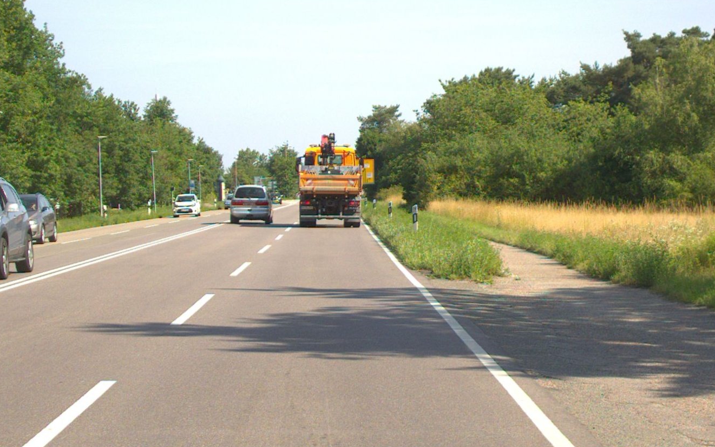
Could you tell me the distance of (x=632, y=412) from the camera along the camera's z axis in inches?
519

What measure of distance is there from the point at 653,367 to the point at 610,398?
2550 mm

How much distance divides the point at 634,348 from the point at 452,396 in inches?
204

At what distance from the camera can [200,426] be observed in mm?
11939

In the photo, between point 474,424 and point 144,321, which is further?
point 144,321

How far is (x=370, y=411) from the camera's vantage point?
12.8 metres

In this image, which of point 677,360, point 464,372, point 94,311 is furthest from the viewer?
point 94,311

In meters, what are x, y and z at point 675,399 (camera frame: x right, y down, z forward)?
(2.40, 1.32, 14.07)

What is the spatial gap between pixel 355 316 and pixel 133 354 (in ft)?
18.5

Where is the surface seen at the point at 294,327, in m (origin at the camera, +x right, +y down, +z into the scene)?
(-0.68, 1.12, 20.12)

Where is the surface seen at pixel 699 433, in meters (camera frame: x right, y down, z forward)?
(2.23, 1.36, 12.13)

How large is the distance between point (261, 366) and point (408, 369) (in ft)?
4.20

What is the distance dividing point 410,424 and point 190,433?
151 cm

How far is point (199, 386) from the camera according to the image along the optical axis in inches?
562

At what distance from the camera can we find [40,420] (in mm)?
12210

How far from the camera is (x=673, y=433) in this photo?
12080 mm

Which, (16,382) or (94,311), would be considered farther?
(94,311)

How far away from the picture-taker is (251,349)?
57.5 feet

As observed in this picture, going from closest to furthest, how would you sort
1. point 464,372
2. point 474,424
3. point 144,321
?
point 474,424
point 464,372
point 144,321

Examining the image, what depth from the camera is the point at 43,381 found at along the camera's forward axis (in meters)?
14.5

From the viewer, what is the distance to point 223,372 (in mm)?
15357

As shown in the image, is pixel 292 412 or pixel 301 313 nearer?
pixel 292 412

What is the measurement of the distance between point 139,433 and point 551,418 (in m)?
2.78
